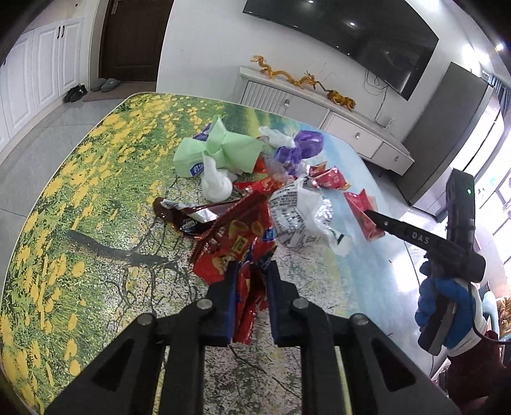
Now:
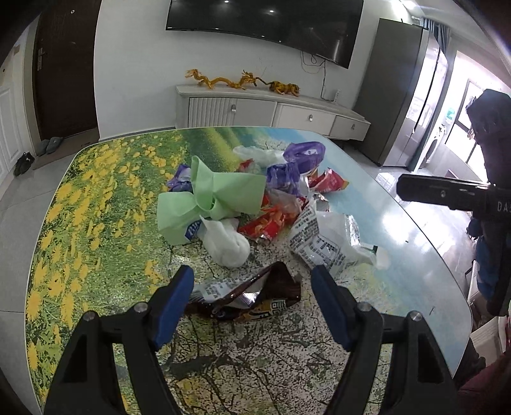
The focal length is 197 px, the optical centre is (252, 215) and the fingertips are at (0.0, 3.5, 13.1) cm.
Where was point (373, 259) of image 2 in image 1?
[331, 240]
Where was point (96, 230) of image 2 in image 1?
[127, 151]
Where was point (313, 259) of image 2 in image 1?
[281, 221]
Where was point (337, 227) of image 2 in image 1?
[312, 204]
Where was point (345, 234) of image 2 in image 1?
[313, 209]
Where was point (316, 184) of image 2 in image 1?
[318, 176]
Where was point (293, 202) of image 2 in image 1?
[281, 173]
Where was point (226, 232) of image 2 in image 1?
[216, 171]
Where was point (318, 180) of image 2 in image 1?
[320, 173]
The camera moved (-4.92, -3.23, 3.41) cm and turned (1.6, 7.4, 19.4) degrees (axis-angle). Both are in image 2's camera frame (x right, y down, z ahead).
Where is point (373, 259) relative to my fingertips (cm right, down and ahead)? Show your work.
Match in image 1: (331, 240)
Lens distortion: too large to triangulate
Estimated depth ~ 13.9 cm
Right of the camera ~ 10.1 cm
Down from the camera ~ 3.7 cm
Offset = (right, down, depth) - fingertips = (10.1, 3.7, 13.9) - (0.0, 3.5, 13.1) = (10.1, 0.2, 0.8) cm
Would closing now pinch that exact spot? no
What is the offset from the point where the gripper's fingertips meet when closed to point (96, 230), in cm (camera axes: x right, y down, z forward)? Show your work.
Match in image 1: (127, 151)
Lens distortion: too large to triangulate
Estimated depth ~ 16.3 cm
Right of the camera ~ -17.0 cm
Down from the camera ~ 1.7 cm
Offset = (right, down, depth) - fingertips = (-17.0, 1.7, 16.3) - (0.0, 3.5, 13.1) = (-17.0, -1.8, 3.2) cm
Would closing now pinch that exact spot? no
